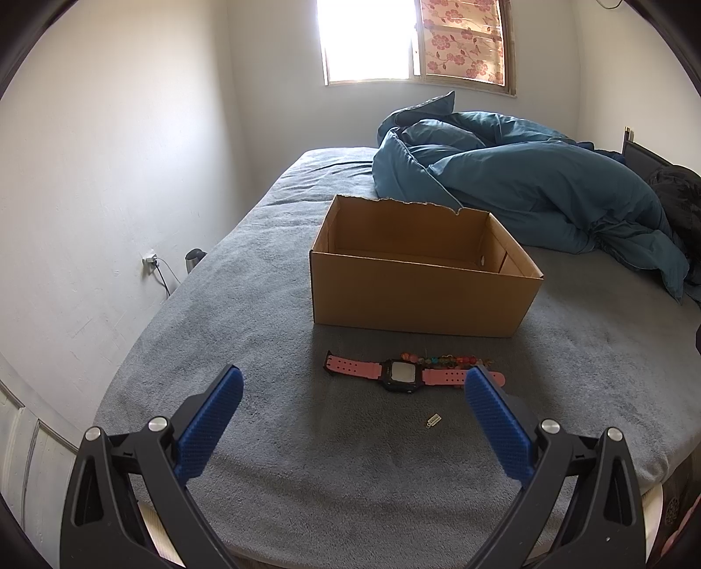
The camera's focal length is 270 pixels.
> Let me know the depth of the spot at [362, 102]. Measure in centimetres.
151.7
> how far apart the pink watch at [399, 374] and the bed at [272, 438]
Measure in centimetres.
15.5
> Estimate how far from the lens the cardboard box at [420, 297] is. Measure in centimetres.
31.0
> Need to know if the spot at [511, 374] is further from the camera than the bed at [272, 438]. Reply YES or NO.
YES
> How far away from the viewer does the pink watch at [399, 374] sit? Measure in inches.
11.4
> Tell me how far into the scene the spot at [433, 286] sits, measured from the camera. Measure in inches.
11.7
